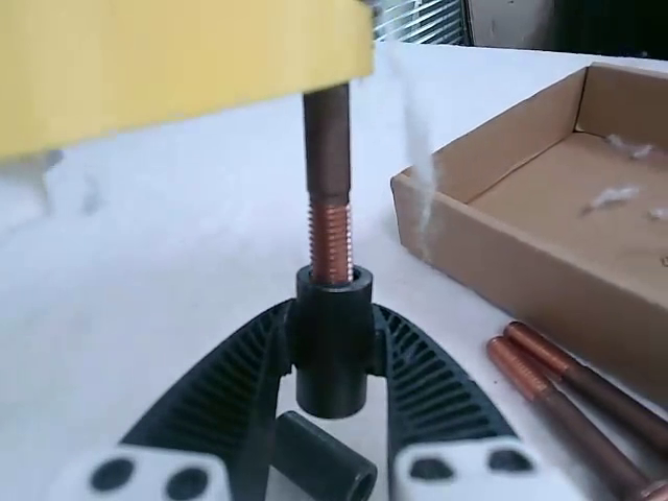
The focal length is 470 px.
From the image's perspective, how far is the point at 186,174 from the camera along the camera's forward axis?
371 mm

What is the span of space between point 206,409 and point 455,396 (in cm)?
4.7

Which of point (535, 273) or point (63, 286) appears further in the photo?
point (63, 286)

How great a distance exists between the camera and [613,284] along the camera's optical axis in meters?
0.15

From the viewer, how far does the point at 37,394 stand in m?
0.21

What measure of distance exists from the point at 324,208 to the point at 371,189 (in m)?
0.21

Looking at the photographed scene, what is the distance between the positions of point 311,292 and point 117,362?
0.490 ft

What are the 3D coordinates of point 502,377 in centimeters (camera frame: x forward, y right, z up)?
(18.0, 6.0, -4.8)

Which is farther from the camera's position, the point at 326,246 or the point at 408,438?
the point at 326,246

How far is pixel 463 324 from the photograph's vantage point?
0.671ft

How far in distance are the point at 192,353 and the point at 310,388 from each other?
0.12 meters

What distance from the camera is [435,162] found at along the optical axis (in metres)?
0.23

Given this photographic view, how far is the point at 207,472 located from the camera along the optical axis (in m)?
0.07

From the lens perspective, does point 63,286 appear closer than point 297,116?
Yes

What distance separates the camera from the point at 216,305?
0.782ft

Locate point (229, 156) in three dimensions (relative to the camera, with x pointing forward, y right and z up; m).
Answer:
(0.389, -0.097, 0.078)

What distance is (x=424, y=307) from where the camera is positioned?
21.7cm

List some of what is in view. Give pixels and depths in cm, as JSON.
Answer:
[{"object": "black sleeve", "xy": [334, 344], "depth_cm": 11.2}]
